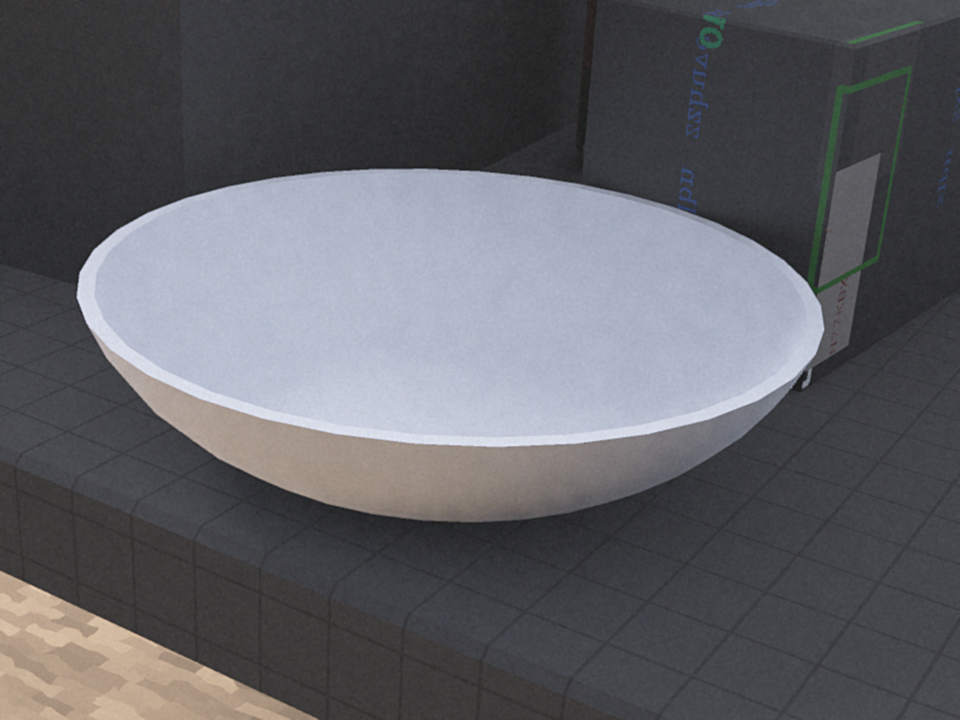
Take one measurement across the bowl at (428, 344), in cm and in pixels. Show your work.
Actual size ≈ 12.5 cm
Edge pixels: (90, 328), (808, 362)
Apparent size = √((808 − 90)² + (362 − 328)²) = 719 px
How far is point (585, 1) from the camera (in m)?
0.52
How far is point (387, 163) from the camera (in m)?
0.42
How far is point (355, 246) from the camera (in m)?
0.35
